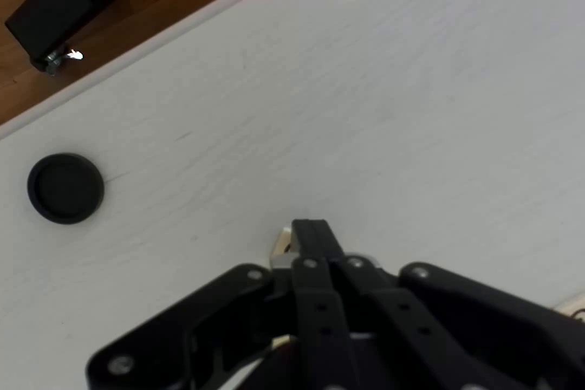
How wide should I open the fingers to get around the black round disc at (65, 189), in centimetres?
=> 3.3 centimetres
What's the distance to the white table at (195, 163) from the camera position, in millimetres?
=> 173 millimetres
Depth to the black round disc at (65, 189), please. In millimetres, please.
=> 173 millimetres
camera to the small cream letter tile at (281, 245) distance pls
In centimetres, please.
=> 18.2 centimetres
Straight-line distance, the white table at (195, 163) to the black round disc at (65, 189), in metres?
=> 0.057 metres
